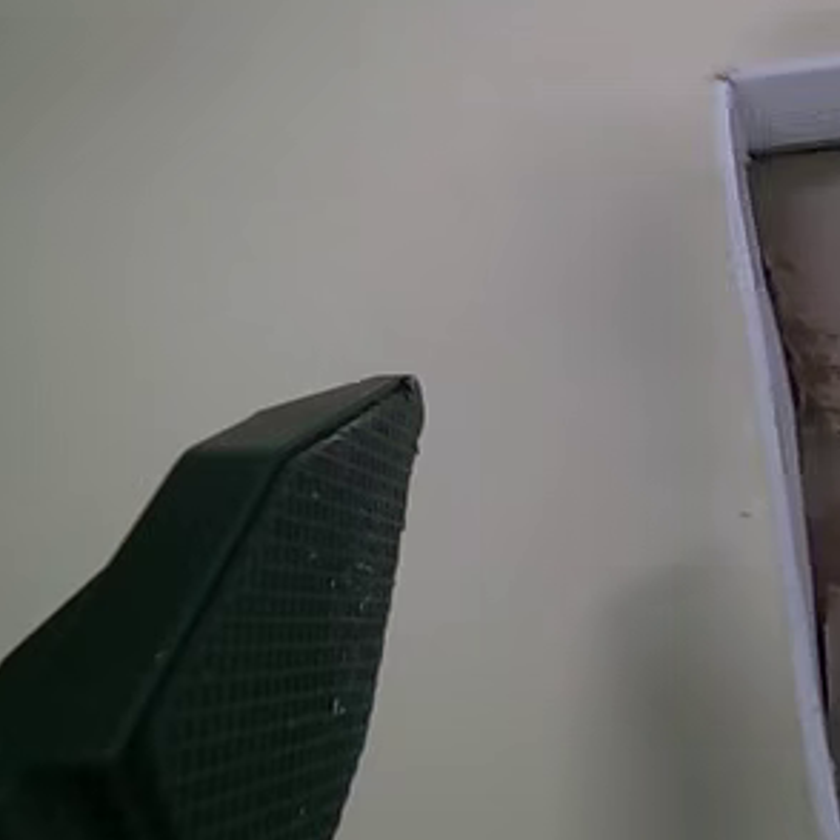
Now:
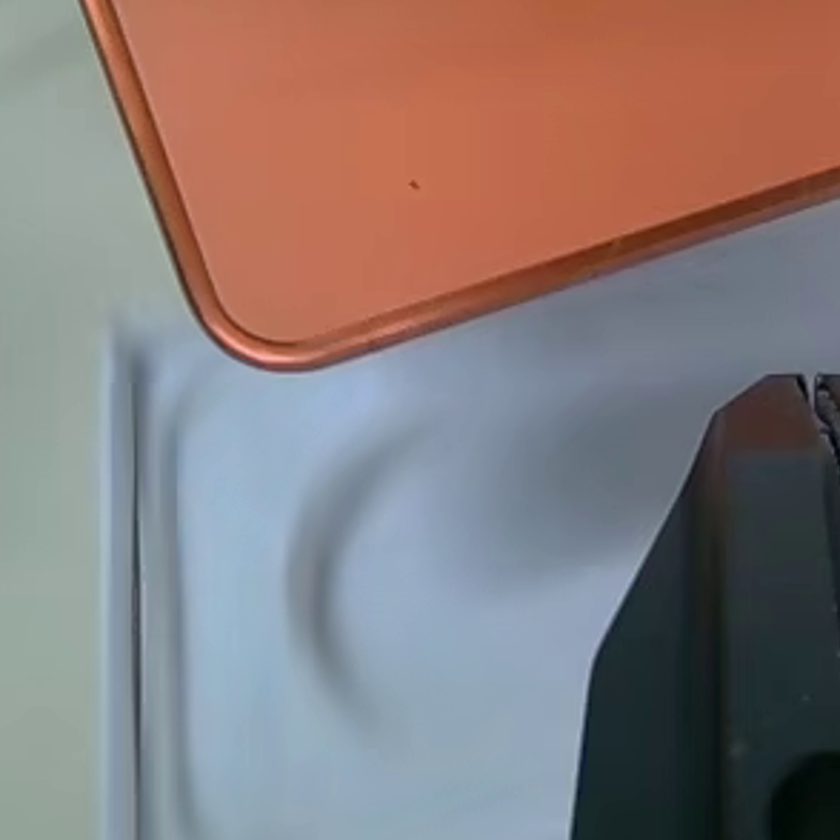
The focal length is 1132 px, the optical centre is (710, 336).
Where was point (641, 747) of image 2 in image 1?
on the gripper
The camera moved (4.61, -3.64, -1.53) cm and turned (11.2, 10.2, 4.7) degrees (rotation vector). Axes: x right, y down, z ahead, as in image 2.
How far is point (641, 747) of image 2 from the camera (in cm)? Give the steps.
Same point in image 1: it moves with the camera, so can't triangulate
Depth ≈ 6.2 cm
